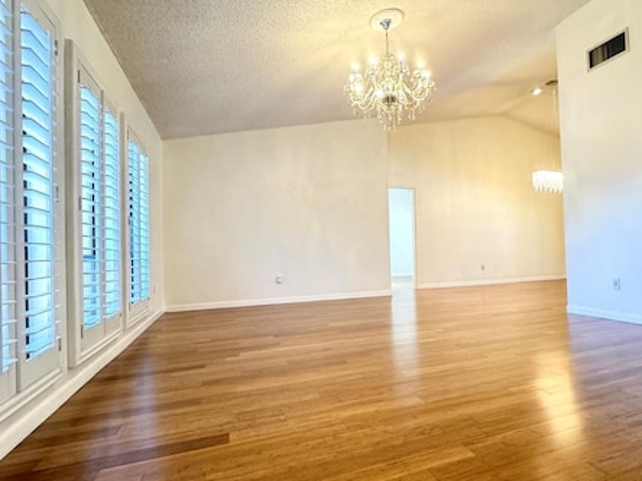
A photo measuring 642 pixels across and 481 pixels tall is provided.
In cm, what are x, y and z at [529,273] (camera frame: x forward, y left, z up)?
(771, -445, -71)

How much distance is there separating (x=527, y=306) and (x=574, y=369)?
258 centimetres

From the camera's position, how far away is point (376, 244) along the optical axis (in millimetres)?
6096

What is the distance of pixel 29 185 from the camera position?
6.32 feet

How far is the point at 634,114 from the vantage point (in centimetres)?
338

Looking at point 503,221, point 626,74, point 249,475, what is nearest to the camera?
point 249,475

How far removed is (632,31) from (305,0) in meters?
3.12

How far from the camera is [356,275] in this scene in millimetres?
6041

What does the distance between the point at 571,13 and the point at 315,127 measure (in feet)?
11.7

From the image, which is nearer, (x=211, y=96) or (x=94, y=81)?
(x=94, y=81)

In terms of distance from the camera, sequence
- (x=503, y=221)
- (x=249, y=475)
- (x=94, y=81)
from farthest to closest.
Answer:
(x=503, y=221) > (x=94, y=81) > (x=249, y=475)

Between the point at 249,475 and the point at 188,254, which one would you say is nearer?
the point at 249,475

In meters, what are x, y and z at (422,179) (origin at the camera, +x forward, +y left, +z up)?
(7.26, -1.99, 1.17)

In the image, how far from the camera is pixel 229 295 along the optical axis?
18.6 feet

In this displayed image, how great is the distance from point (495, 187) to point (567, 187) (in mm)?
3590

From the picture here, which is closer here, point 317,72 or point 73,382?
point 73,382

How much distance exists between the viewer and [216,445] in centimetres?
159

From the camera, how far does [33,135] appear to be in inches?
75.3

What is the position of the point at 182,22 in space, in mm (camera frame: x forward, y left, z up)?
(2913, 948, 1542)

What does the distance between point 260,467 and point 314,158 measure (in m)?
5.02

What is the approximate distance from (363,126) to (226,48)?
315 cm

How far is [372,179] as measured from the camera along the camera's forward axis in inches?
242

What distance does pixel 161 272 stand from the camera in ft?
17.7
